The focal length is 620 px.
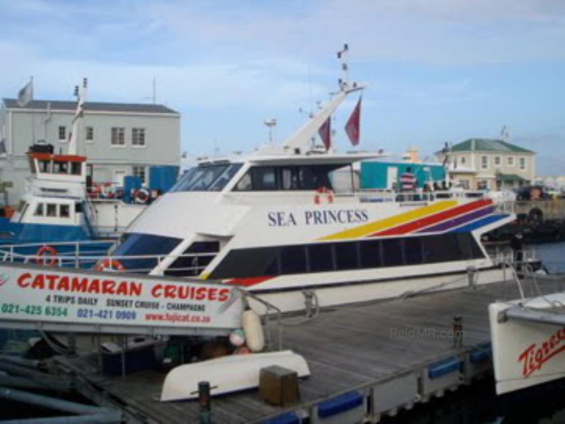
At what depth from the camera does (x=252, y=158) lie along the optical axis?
460 inches

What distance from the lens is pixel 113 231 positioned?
2433cm

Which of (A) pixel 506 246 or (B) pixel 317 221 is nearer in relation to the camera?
(B) pixel 317 221

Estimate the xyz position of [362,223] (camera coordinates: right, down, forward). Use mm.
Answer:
(1579, 235, 12219)

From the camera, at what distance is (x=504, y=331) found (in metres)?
8.76

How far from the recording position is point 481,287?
1384 centimetres

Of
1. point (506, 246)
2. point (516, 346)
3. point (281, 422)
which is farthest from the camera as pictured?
point (506, 246)

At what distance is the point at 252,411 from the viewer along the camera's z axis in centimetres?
703

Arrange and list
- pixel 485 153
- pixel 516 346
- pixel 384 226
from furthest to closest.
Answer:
pixel 485 153
pixel 384 226
pixel 516 346

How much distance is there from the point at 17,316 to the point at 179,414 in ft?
7.23

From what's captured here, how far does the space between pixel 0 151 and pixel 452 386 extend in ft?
118

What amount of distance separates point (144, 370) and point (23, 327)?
2.05 metres

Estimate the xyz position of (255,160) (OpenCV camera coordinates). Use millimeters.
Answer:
(-504, -971, 11617)

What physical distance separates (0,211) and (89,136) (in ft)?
31.1

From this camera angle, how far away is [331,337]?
396 inches

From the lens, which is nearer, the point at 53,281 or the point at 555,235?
the point at 53,281

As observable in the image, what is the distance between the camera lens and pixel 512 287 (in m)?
14.0

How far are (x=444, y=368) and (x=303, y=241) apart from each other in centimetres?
374

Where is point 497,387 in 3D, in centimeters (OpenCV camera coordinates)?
(305, 249, 875)

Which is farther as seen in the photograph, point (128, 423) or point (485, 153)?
point (485, 153)

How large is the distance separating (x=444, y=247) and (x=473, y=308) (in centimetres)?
180

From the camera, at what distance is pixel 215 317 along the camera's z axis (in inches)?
335

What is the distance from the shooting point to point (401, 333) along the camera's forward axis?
1029 centimetres
